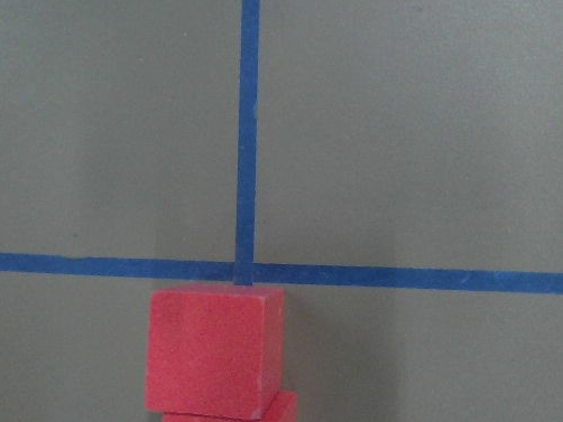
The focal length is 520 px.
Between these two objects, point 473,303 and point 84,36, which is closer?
point 473,303

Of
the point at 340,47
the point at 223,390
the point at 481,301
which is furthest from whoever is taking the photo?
the point at 340,47

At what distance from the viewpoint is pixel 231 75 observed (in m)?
0.279

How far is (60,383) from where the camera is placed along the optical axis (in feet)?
0.930

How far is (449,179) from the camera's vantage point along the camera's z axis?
255mm

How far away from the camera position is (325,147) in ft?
0.876

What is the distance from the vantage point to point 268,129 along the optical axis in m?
0.273

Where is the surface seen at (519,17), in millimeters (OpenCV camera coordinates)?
(121, -98, 254)

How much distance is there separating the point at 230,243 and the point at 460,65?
149 mm

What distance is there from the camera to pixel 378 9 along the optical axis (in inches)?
10.52

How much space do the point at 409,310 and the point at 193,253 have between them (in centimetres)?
11.4

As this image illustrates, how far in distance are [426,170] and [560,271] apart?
7.8cm

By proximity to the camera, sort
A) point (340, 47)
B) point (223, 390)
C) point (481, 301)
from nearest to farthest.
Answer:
point (223, 390)
point (481, 301)
point (340, 47)

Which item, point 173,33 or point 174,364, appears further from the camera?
point 173,33

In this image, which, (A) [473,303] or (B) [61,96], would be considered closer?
(A) [473,303]

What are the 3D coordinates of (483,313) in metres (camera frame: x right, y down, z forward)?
(0.097, 0.050, 0.248)

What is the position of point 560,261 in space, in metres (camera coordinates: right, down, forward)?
(0.133, 0.024, 0.244)

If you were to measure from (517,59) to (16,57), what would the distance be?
0.278 meters

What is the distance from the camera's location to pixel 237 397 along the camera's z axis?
216 mm

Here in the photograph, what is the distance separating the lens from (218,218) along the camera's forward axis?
274 millimetres

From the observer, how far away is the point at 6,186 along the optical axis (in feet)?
0.976

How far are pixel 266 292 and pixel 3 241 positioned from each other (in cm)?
16.1

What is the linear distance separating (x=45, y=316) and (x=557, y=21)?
309mm
